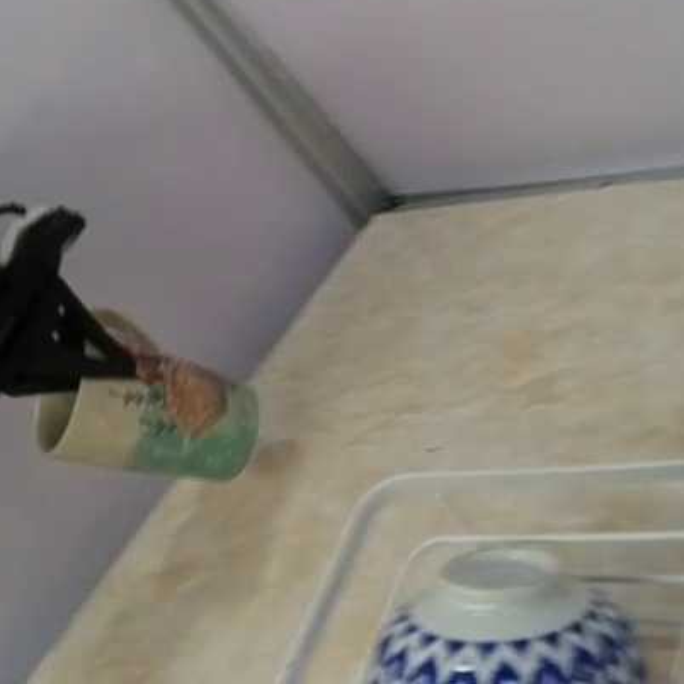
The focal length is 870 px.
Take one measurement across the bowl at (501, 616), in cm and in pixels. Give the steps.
True span: about 8.7 cm
Opposite edges: (393, 615), (625, 615)
Span in the image = 625 - 393 = 232 px
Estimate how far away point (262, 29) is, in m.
0.804
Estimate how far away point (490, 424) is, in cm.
54.1
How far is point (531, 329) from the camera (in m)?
0.585
